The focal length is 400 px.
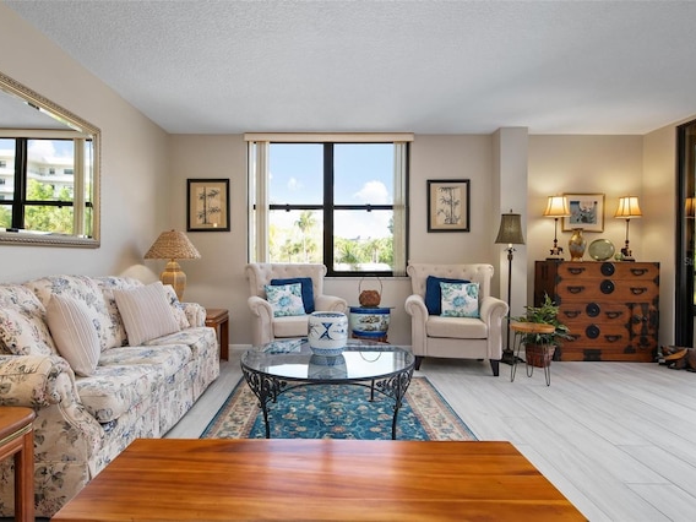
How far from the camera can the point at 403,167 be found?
186 inches

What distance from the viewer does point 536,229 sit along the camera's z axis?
4754 mm

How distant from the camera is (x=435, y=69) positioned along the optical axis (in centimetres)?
309

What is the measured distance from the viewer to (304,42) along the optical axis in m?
2.68

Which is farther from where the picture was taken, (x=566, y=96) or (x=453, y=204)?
(x=453, y=204)

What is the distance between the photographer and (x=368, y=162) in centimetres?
486

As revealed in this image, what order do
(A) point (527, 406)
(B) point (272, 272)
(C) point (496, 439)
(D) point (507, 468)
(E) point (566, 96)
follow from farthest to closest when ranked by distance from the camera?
1. (B) point (272, 272)
2. (E) point (566, 96)
3. (A) point (527, 406)
4. (C) point (496, 439)
5. (D) point (507, 468)

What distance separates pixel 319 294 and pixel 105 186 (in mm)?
2225

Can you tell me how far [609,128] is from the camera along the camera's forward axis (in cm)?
455

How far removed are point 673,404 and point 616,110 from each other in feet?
8.93

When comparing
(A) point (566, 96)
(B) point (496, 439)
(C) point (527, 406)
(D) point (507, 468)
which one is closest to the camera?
(D) point (507, 468)

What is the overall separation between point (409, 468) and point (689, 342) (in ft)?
15.3

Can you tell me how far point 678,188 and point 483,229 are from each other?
6.50 feet

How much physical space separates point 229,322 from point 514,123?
152 inches

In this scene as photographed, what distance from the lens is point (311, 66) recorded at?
3.03 metres

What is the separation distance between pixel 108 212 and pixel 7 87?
1.28 metres

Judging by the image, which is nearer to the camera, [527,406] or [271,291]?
[527,406]

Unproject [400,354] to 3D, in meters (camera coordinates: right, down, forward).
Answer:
(0.33, 0.60, 2.59)

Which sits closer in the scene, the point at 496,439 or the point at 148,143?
the point at 496,439

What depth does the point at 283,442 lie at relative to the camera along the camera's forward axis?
114 cm

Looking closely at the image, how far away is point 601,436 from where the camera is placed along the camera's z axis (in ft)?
8.07

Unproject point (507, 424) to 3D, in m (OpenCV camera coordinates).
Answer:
(1.02, 1.05, 2.62)

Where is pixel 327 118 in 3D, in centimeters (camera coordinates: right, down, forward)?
(-21, -148, 417)
